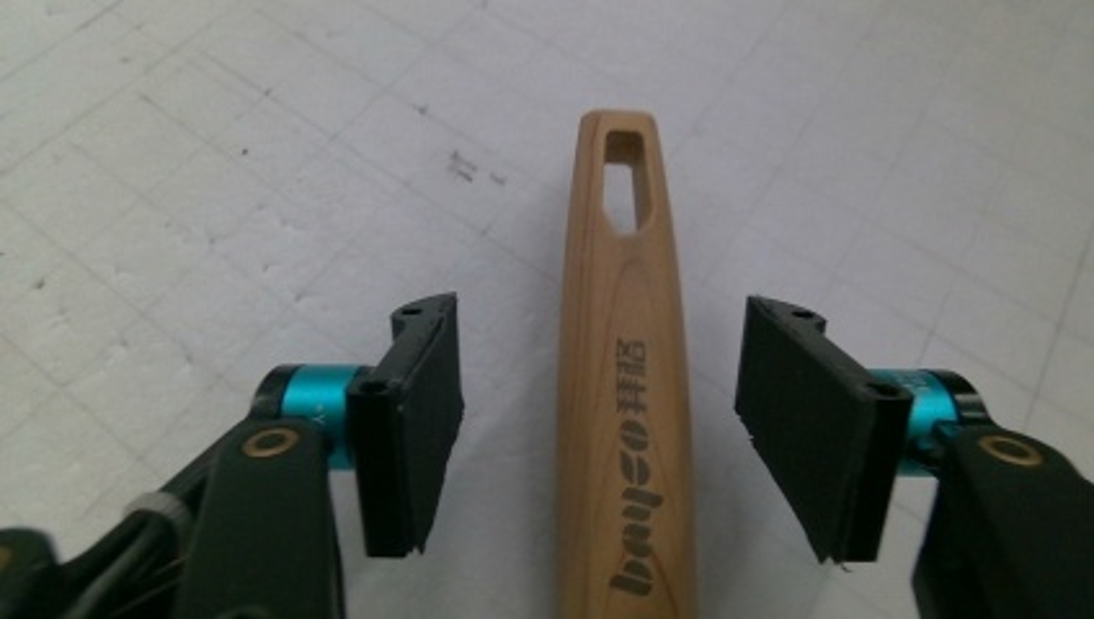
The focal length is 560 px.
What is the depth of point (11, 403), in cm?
11.2
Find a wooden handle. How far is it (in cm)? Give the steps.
Position in the image: (625, 421)
Endpoints: (561, 364), (685, 364)
Size in pixels = 685 - 561 = 124 px
Actual size ≈ 2.2 cm
Depth = focal length * actual size / size in pixels = 560 * 2.2 / 124 = 9.9 cm
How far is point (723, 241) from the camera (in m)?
0.134
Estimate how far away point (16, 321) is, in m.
0.119
